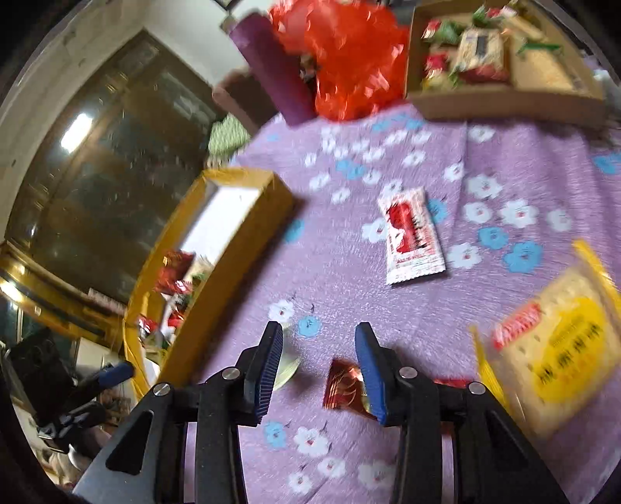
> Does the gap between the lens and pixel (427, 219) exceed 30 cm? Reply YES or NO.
NO
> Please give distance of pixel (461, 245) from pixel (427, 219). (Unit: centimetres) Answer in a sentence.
Pixel (427, 219) lies at a distance from pixel (461, 245) of about 3.3 cm.
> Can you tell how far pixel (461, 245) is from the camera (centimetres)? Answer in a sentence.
From the look of it, pixel (461, 245) is 13.2 cm from the camera.
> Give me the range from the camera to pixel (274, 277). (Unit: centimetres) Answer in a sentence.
Pixel (274, 277) appears at a camera distance of 21.7 cm.
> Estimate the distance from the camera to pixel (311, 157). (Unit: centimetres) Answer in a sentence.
Measured from the camera, pixel (311, 157) is 27.4 cm away.
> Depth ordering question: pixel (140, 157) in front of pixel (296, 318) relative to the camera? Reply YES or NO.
NO
